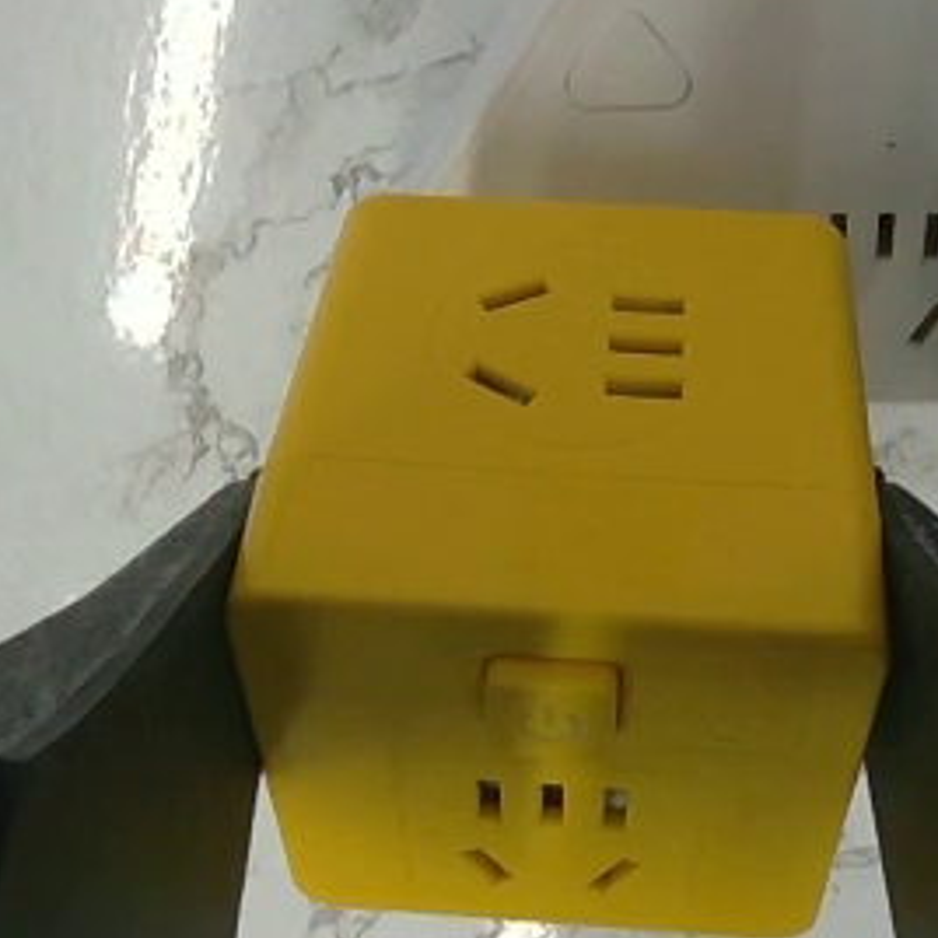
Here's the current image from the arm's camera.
the yellow cube block at column 561, row 586 aperture needed - 57 millimetres
distance from camera to the yellow cube block at column 561, row 586 - 119 millimetres
